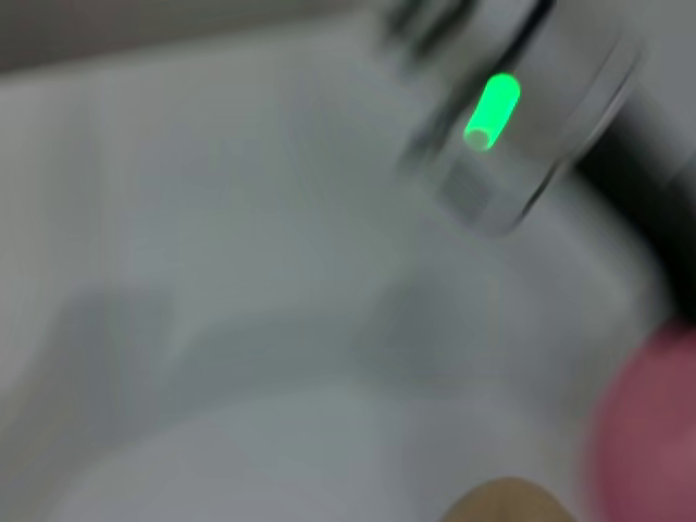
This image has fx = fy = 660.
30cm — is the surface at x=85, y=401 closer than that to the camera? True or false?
false
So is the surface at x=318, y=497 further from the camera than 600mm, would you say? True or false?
false
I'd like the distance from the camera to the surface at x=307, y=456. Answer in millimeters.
418mm
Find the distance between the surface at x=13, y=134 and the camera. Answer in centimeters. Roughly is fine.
61cm
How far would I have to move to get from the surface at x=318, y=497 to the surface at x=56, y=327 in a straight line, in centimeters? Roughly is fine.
22cm
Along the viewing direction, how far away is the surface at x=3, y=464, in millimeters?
405mm
